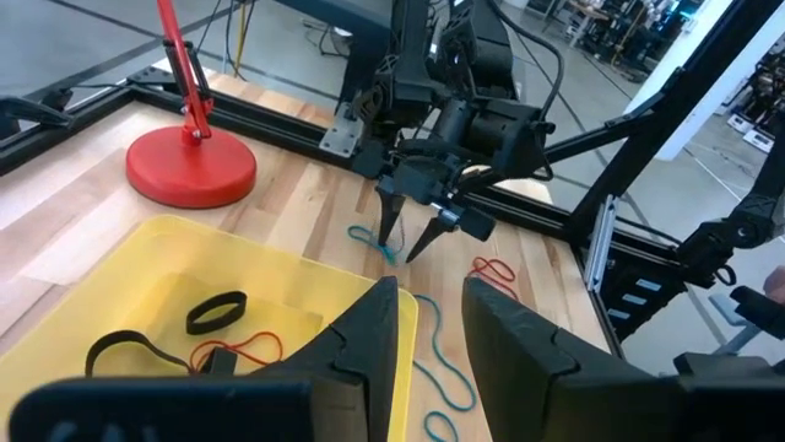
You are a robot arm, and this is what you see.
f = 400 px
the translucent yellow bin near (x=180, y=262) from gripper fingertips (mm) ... 350
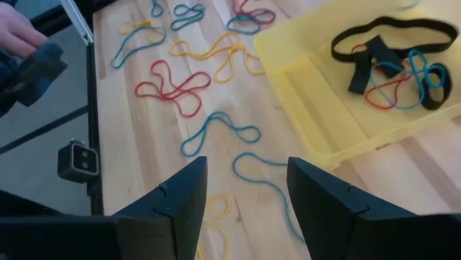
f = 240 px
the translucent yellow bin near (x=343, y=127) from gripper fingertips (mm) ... 225
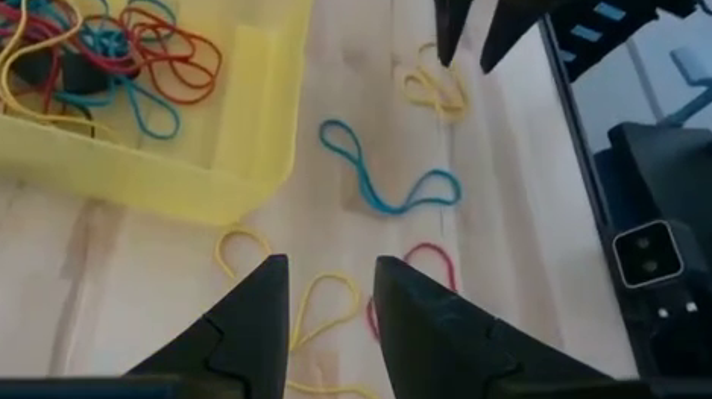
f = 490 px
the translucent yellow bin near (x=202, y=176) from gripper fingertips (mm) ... 130
